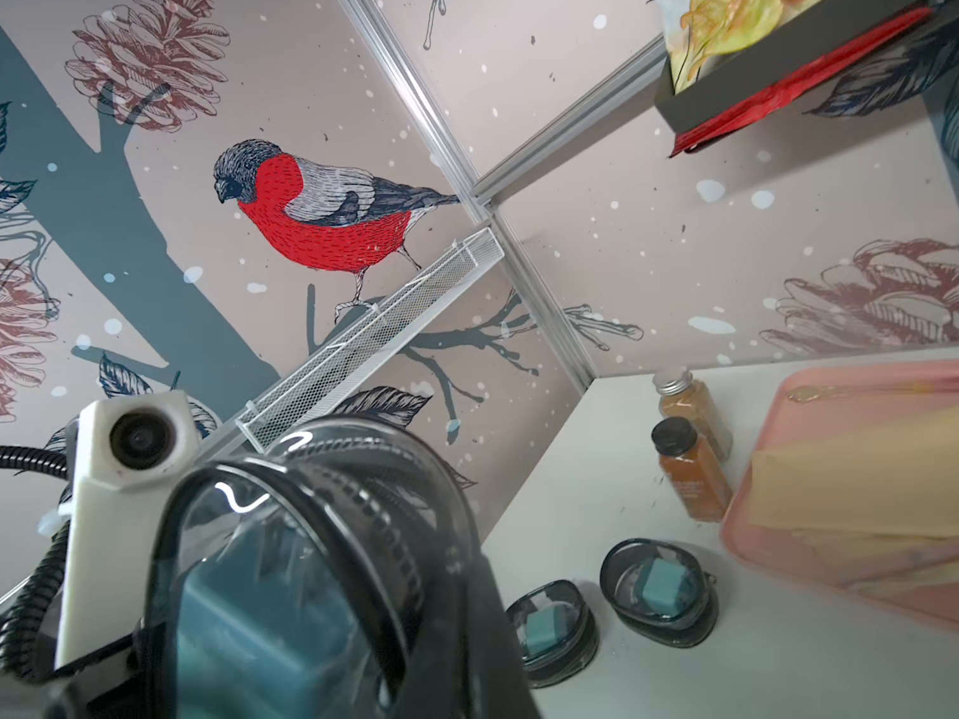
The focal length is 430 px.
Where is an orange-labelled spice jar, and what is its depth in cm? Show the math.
Position in the image: (689, 463)
Opposite edges: (672, 481), (715, 456)
Span in the image = sqrt((715 - 672)^2 + (481 - 456)^2) = 50 px
Actual span ≈ 5.0 cm
Distance from the camera = focal length * actual span / span in the image = 430 * 5.0 / 50 = 43.0 cm
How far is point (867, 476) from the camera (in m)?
0.39
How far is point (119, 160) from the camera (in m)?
0.53
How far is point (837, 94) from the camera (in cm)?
44.7
